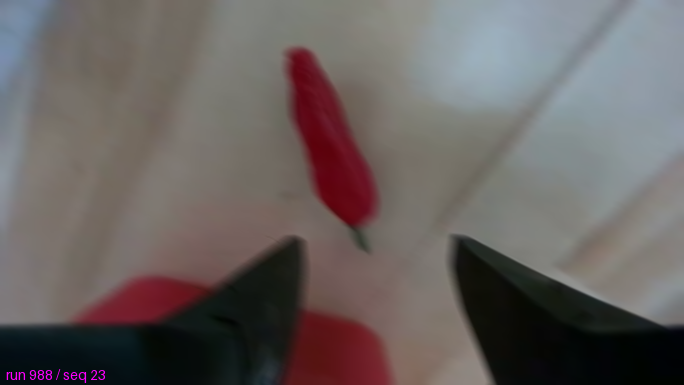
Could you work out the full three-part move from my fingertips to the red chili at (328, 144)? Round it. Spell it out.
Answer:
Left two centimetres, up three centimetres, forward zero centimetres
